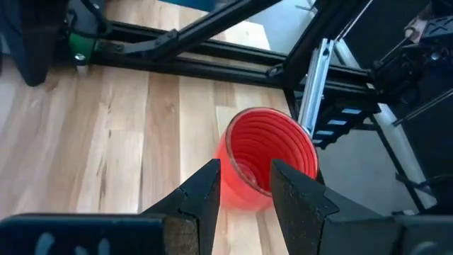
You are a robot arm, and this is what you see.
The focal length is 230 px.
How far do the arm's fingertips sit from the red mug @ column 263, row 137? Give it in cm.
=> ~13.0 centimeters
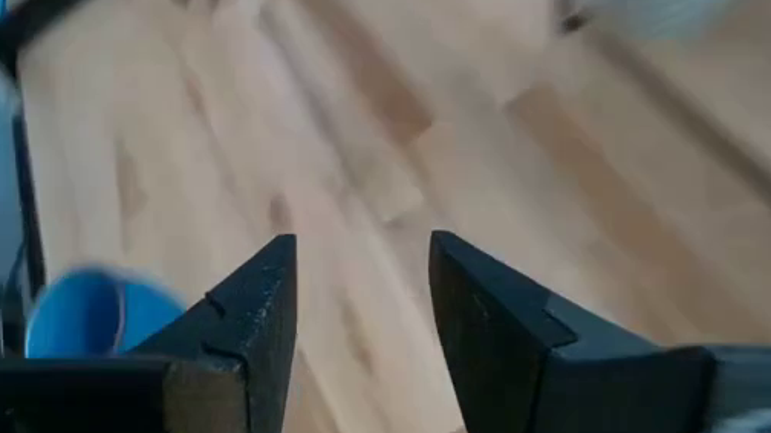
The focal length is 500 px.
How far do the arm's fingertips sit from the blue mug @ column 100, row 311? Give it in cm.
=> ~33.7 centimeters
